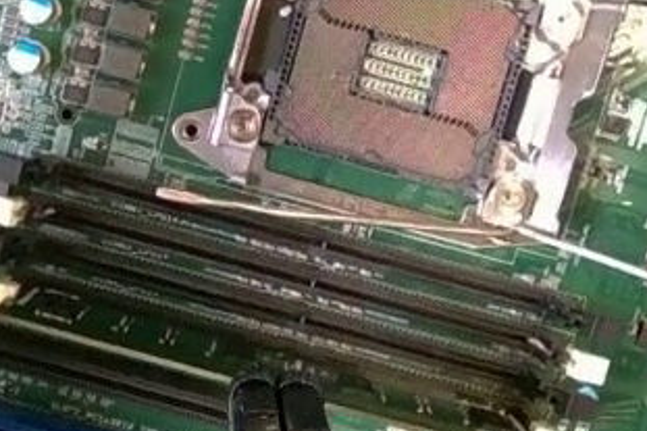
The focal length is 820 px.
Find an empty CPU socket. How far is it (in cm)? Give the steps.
Location: (394, 75)
Edge pixels: (288, 43), (511, 97)
Size in pixels = sqrt((511 - 288)^2 + (97 - 43)^2) = 229 px
True size: about 5.8 cm
Distance from the camera = focal length * true size / size in pixels = 820 * 5.8 / 229 = 20.8 cm
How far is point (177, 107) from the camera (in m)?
0.21
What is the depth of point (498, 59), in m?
0.21
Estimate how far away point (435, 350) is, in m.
0.21
